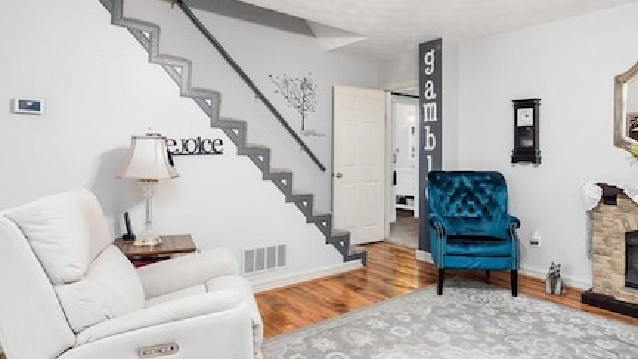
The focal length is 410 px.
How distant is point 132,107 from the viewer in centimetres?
316

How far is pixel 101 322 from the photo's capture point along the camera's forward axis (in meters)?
1.75

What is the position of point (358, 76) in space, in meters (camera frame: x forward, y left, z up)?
(5.49, -0.55, 1.41)

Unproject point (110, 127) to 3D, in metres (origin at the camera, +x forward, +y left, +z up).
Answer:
(3.09, 1.46, 0.38)

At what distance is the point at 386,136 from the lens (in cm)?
568

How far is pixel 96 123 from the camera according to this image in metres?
3.04

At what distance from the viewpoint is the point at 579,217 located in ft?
11.8

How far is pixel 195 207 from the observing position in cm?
349

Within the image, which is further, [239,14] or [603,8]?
[239,14]

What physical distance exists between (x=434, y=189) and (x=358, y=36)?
198 centimetres

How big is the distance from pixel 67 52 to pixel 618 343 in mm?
4131

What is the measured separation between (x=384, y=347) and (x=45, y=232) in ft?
6.40

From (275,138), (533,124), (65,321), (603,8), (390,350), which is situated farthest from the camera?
(275,138)

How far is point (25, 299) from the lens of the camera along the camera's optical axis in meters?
1.65

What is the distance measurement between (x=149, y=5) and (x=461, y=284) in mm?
3977

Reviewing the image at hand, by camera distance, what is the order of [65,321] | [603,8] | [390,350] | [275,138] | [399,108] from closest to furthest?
[65,321], [390,350], [603,8], [275,138], [399,108]

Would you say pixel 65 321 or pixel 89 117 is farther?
pixel 89 117

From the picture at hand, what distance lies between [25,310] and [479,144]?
4.07m

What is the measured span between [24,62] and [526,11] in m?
3.84

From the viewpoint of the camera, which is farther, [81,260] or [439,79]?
[439,79]

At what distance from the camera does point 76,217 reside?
77.6 inches

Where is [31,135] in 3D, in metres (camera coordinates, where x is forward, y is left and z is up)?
(2.82, 1.81, 0.29)

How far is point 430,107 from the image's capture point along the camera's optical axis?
4503mm
